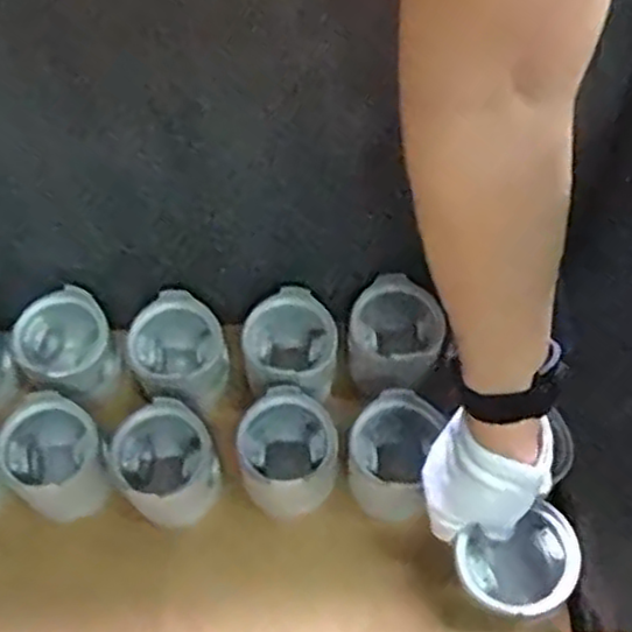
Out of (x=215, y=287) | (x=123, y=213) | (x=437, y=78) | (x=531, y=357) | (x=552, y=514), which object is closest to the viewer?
(x=437, y=78)

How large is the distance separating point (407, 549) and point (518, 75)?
46.9cm

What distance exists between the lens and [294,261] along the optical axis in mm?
748

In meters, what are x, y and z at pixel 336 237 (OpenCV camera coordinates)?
(0.019, -0.073, 0.757)

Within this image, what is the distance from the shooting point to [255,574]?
68.6 centimetres

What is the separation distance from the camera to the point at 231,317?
76.8cm

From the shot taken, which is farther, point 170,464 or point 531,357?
point 170,464

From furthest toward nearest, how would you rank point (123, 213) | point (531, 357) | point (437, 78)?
point (123, 213), point (531, 357), point (437, 78)

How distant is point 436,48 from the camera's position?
0.309 meters

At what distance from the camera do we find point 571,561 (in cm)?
54.5

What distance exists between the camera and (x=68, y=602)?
68.4 centimetres

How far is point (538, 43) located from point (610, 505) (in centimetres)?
34.7

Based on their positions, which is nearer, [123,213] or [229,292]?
[123,213]

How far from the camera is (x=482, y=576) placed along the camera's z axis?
0.559 meters

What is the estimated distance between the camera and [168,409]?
670 mm

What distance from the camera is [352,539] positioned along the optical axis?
0.695m

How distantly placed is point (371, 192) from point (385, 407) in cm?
20.8

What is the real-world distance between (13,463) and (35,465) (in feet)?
0.059

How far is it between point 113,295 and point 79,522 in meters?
0.209

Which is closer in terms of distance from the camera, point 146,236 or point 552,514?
point 552,514

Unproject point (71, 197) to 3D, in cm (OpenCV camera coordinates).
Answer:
(-19.2, -9.3, 64.0)

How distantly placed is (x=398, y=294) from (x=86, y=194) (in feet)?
0.942

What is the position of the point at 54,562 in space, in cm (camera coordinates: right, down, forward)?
(-23.3, 21.9, 70.5)
